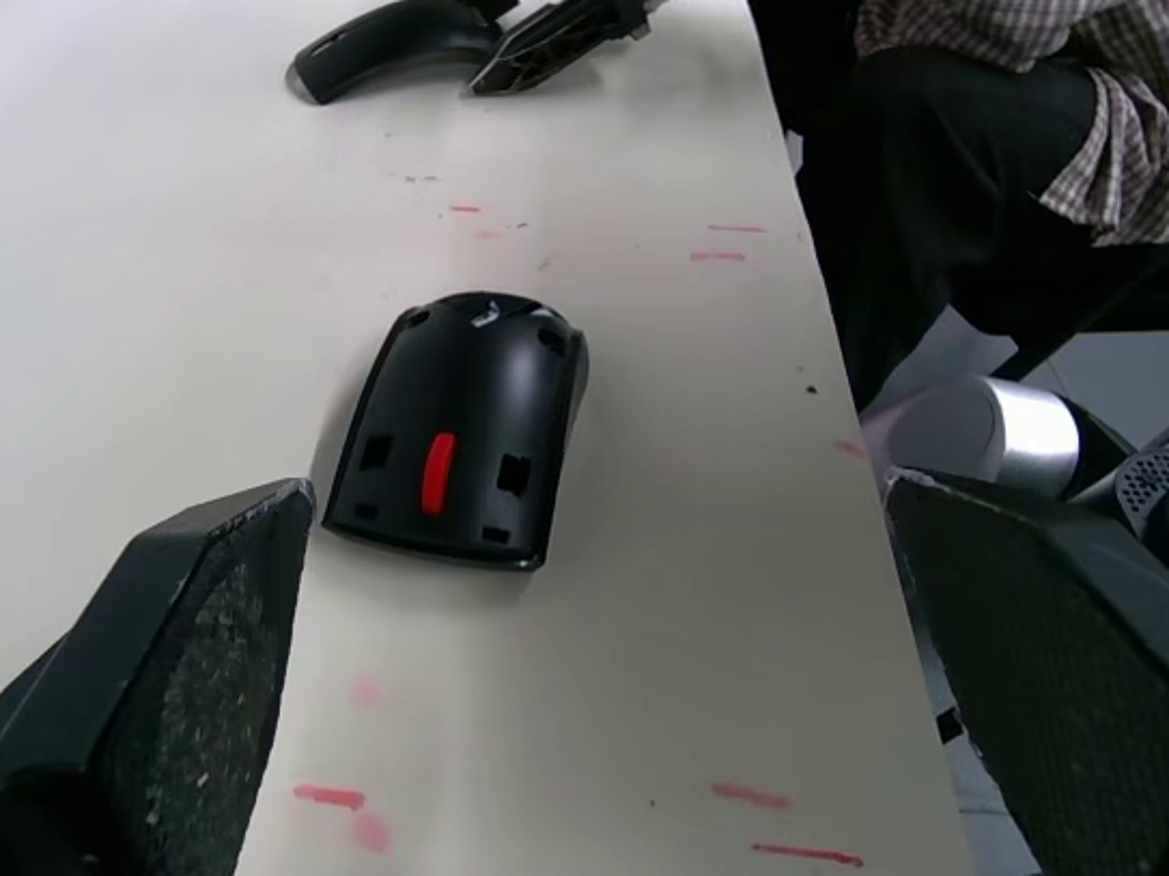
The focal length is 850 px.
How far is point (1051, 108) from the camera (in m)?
0.780
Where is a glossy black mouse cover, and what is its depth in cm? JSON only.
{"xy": [451, 459], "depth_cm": 21.2}
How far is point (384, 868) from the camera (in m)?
0.168
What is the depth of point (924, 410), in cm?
45.7
